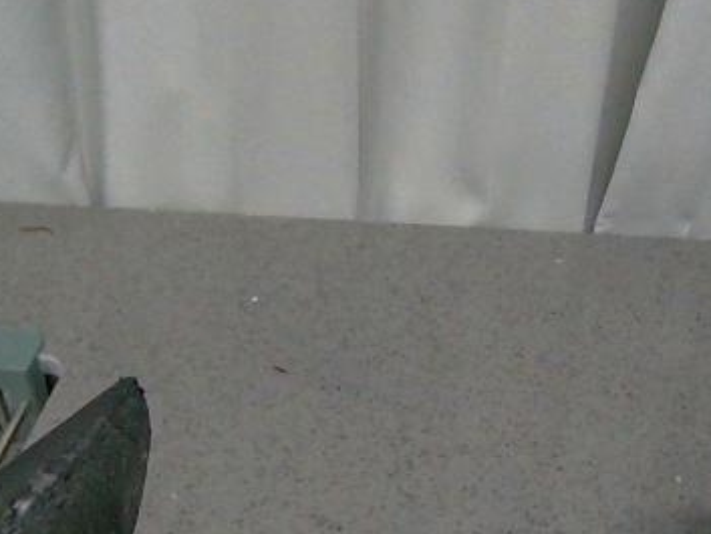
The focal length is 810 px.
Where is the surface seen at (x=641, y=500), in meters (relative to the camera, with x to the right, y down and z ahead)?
(0.158, 0.129, 0.434)

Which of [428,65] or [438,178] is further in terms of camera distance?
[438,178]

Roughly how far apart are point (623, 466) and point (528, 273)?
19.4 cm

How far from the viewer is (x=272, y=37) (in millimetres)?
579

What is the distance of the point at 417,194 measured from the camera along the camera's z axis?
0.655 m

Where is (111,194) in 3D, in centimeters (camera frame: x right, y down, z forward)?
(-19.8, -5.9, 66.8)

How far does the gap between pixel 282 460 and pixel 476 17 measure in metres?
0.334

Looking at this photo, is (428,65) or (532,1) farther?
(428,65)

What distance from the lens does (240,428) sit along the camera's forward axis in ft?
1.548

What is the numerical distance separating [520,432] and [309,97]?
292 mm

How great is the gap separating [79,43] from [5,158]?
0.391ft

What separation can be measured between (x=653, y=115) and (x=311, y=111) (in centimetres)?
25.8

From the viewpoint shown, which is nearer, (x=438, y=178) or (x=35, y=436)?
(x=35, y=436)

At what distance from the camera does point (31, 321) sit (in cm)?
55.4

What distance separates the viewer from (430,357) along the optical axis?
1.731 feet

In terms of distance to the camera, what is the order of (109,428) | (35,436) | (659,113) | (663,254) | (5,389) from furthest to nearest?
1. (663,254)
2. (659,113)
3. (5,389)
4. (35,436)
5. (109,428)

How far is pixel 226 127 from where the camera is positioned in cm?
62.5

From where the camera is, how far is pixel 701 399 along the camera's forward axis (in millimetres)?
501

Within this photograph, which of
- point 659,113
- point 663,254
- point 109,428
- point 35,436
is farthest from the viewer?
point 663,254

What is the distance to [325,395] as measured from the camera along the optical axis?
495 mm

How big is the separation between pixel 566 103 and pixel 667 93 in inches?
2.90

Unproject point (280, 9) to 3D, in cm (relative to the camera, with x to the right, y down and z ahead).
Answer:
(-5.2, -18.1, 56.6)

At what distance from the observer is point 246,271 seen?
60.4 centimetres
